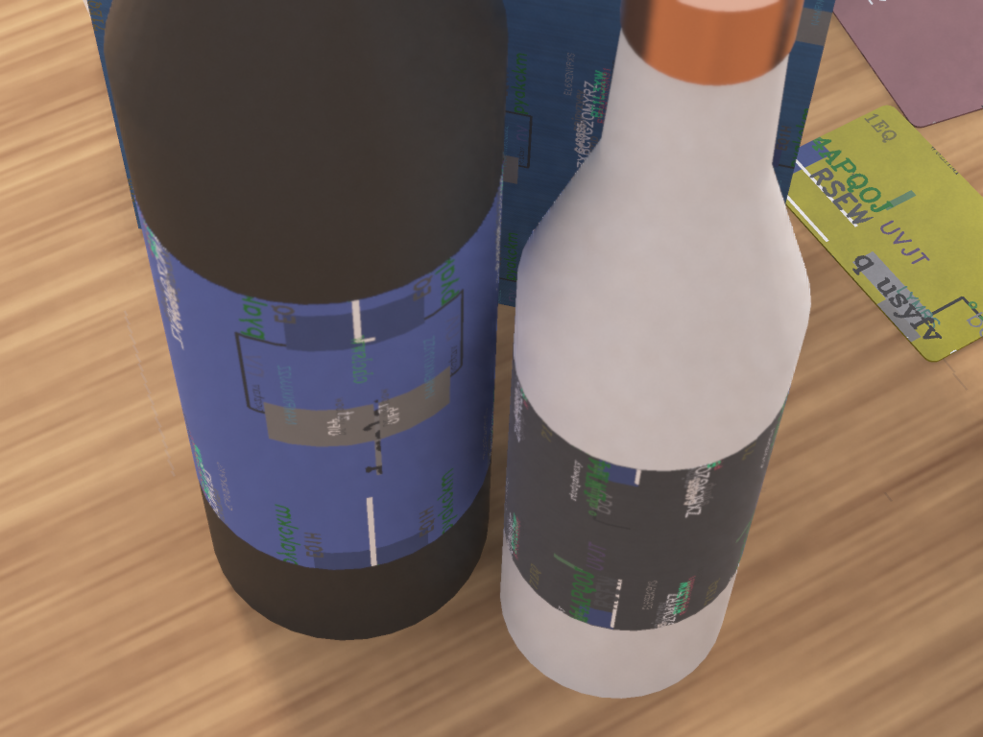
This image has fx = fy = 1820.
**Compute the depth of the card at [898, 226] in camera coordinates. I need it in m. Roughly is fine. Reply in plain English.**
I'd say 0.56 metres.

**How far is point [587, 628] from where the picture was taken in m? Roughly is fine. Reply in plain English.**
The depth is 0.44 metres.

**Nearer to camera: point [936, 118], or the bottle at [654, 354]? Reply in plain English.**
That would be the bottle at [654, 354].

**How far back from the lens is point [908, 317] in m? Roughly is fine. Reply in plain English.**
Maybe 0.54 metres.

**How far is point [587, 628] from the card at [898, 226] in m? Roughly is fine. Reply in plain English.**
roughly 0.19 metres

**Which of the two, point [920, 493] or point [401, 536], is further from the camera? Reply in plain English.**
Point [920, 493] is the more distant one.

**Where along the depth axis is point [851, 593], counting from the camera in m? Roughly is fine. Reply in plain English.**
About 0.49 metres from the camera.

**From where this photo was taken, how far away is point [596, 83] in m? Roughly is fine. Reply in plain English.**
Approximately 0.45 metres.

